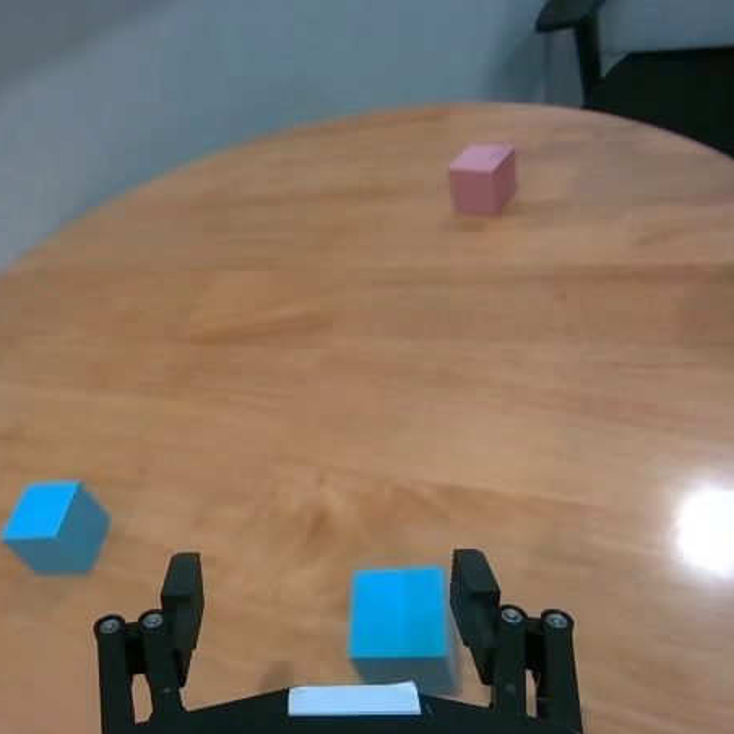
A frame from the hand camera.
The blue block at (57, 526) lies at a distance from the pink block at (483, 172) of about 30.2 cm.
From the image, the width of the blue block at (57, 526) is estimated at 4.2 cm.
The light blue cube at (400, 632) lies at roughly 19.3 cm from the camera.
A grasp on the pink block at (483, 172) requires a jaw opening of about 4.0 cm.
Of the pink block at (483, 172) and the blue block at (57, 526), the one sitting further away is the pink block.
